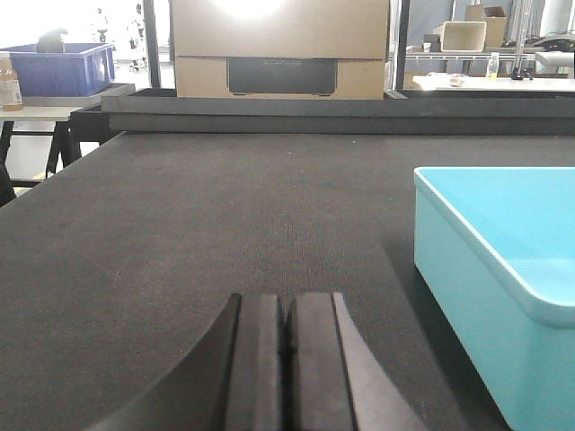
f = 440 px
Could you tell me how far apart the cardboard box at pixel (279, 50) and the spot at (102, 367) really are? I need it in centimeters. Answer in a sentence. The cardboard box at pixel (279, 50) and the spot at (102, 367) are 78.2cm apart.
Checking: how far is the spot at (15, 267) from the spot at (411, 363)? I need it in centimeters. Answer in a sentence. The actual distance between the spot at (15, 267) and the spot at (411, 363) is close to 38.5cm.
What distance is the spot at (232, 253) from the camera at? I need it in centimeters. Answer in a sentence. The spot at (232, 253) is at a depth of 47.7cm.
